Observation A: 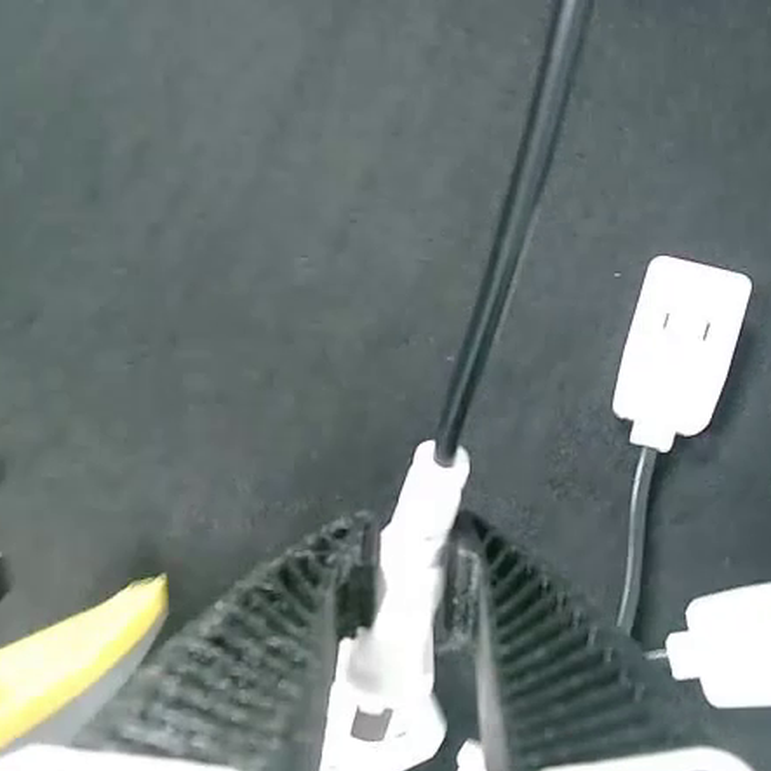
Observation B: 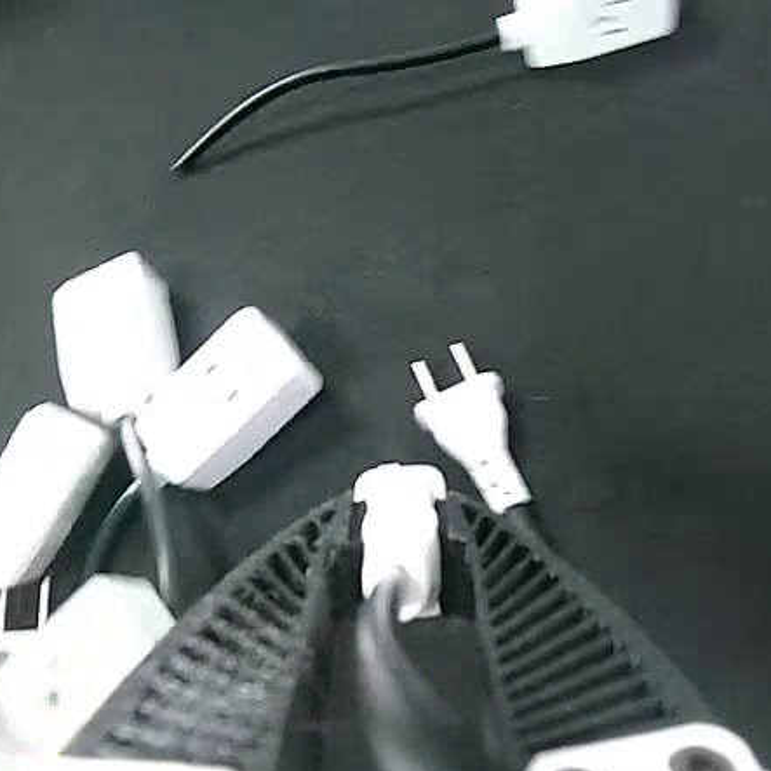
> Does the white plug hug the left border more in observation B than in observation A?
Yes.
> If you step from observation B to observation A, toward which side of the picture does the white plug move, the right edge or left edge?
Right edge.
